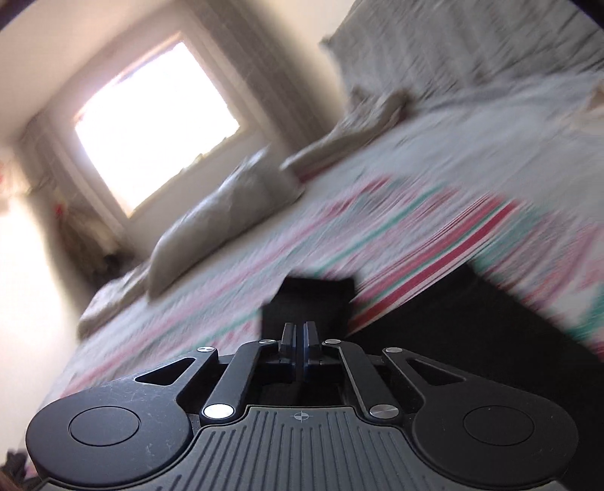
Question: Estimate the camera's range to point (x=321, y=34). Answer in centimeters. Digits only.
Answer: 147.0

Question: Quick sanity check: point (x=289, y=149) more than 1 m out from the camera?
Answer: yes

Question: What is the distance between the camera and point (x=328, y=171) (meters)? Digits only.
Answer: 0.935

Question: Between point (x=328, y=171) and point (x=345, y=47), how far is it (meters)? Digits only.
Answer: 0.885

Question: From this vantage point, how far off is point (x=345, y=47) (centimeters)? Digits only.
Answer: 118.5

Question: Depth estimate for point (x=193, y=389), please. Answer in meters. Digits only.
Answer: 0.065

